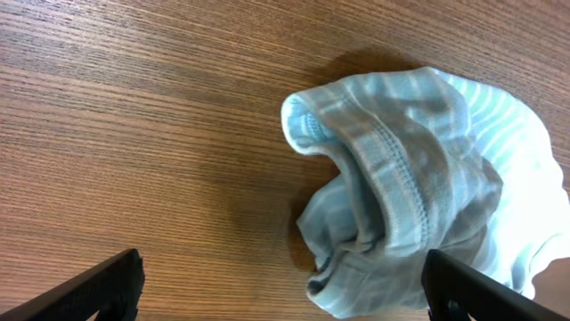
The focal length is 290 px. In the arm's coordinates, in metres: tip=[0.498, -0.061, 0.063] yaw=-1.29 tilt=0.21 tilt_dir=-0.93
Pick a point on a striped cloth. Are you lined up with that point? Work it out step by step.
Striped cloth: at (434, 142)
Where the gripper would land: (259, 173)
Error right in the image ≈ 0.071 m
Error up in the image ≈ 0.029 m
Image right, in the arm's axes = (cos(yaw), sin(yaw)) = (cos(-1.29), sin(-1.29)) = (0.277, -0.961)
Image up, in the arm's axes = (-sin(yaw), cos(yaw)) = (0.961, 0.277)
Move = error right * image right + error up * image up = 0.071 * (0.277, -0.961) + 0.029 * (0.961, 0.277) = (0.048, -0.060) m
Target = tip + move = (0.498, -0.061) + (0.048, -0.060) = (0.546, -0.121) m
Distance to move = sqrt(0.048^2 + (-0.060)^2) = 0.077 m
Lined up (within 0.02 m)? 0.077 >= 0.02, so no
